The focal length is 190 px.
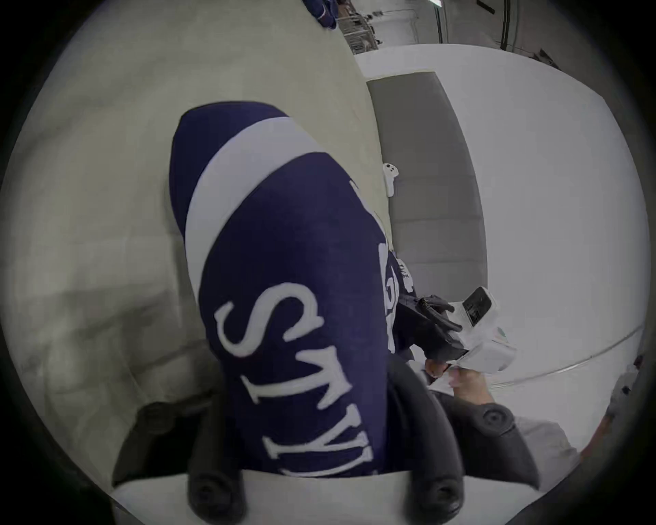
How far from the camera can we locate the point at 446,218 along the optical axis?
61.3cm

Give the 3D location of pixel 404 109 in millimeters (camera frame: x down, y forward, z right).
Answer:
(-674, 637, 335)

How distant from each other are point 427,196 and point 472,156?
30.5 centimetres

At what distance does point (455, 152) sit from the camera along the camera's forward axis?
1.870 ft

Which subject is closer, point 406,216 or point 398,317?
point 398,317

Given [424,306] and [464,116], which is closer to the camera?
[424,306]

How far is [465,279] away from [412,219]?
30.0cm

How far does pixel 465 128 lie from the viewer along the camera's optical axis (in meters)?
0.583

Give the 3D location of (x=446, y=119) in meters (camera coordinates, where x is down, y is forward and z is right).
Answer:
(-0.603, 0.567, 0.494)

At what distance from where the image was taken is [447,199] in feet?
1.980

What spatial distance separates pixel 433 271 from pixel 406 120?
0.642 m

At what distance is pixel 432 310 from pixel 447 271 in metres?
0.533

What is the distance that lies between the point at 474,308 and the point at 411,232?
0.531 meters

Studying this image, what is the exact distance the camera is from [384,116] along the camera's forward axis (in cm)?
67.7

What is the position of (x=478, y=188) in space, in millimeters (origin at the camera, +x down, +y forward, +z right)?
(-283, 557, 569)

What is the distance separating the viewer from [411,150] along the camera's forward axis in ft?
2.106

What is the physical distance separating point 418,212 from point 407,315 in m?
0.570

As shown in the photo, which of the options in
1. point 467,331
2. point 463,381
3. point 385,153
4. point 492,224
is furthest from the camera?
point 385,153

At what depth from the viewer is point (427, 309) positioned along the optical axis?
20.0 cm

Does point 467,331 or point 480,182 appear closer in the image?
point 467,331

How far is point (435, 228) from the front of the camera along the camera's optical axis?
63.3 centimetres

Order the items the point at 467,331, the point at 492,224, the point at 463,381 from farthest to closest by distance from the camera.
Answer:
1. the point at 492,224
2. the point at 463,381
3. the point at 467,331

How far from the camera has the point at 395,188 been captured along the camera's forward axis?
0.683 m
